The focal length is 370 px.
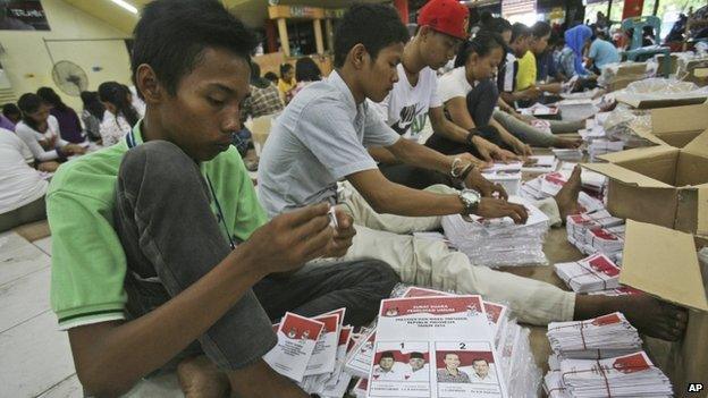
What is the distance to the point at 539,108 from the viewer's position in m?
4.00

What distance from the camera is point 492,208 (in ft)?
4.46

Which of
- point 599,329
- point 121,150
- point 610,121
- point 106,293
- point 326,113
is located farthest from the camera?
point 610,121

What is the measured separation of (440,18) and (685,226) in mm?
1397

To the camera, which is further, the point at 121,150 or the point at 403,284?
the point at 403,284

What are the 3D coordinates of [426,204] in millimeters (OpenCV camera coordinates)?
(259, 20, 1341)

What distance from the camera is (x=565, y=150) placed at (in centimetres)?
279

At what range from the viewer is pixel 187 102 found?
2.51ft

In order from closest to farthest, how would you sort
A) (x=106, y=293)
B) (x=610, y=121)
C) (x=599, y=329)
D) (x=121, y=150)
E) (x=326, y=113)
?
1. (x=106, y=293)
2. (x=121, y=150)
3. (x=599, y=329)
4. (x=326, y=113)
5. (x=610, y=121)

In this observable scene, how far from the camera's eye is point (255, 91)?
15.5 ft

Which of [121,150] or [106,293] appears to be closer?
[106,293]

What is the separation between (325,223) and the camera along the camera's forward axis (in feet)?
2.36

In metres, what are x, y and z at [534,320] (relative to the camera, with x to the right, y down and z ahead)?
(0.59, 0.40, 1.23)

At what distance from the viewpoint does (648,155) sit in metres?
1.44

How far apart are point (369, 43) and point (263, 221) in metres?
0.73

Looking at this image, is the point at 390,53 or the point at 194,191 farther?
the point at 390,53

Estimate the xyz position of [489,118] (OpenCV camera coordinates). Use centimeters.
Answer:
(103, -61, 284)

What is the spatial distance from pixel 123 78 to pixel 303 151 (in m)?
10.2

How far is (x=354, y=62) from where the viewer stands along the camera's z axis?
137cm

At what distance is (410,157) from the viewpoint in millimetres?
1863

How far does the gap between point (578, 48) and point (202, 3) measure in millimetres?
6702

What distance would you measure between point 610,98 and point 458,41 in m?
1.75

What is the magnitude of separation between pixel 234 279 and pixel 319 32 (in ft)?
42.3
